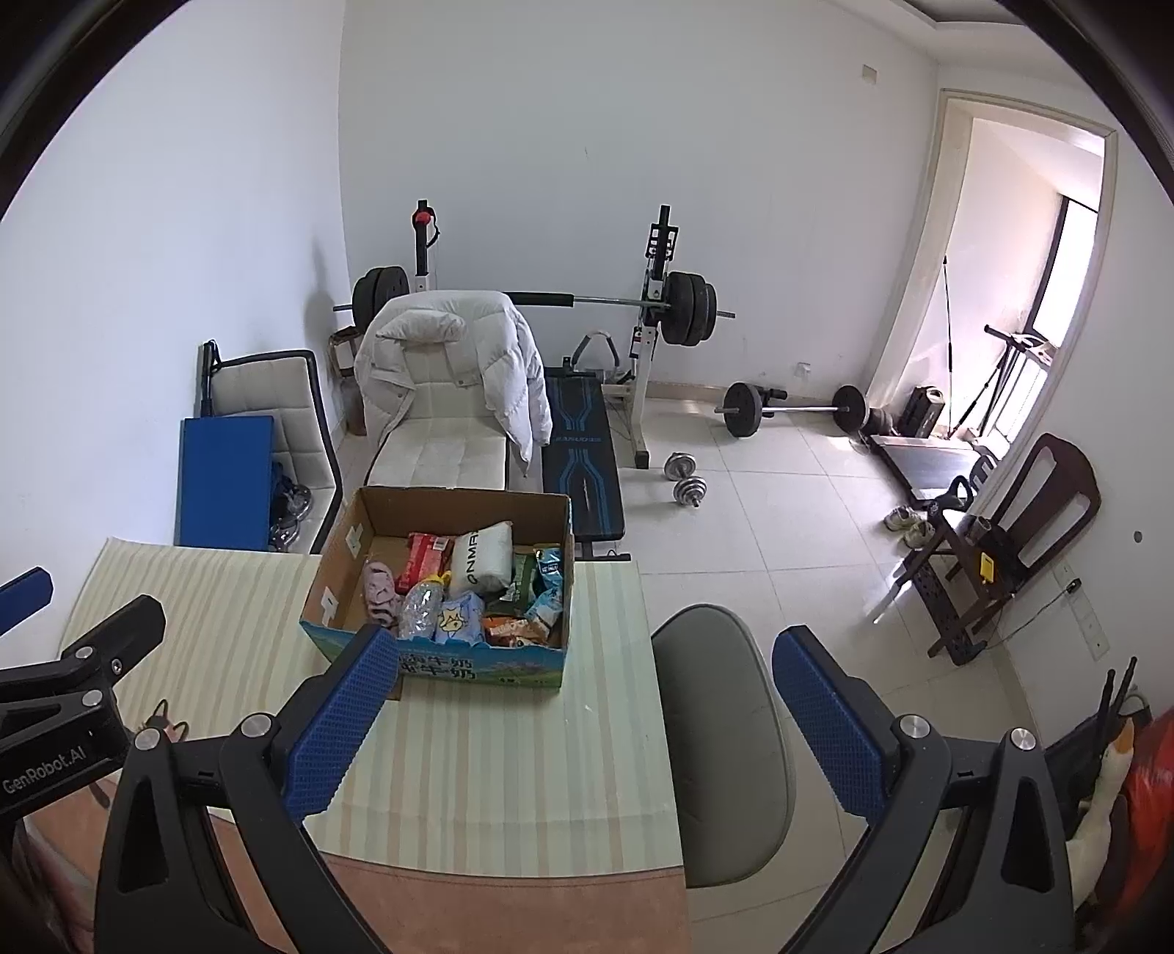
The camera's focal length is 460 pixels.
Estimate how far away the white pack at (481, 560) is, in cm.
65.8
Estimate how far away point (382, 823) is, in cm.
39.5
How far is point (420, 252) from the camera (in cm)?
154.5
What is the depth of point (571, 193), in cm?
165.6
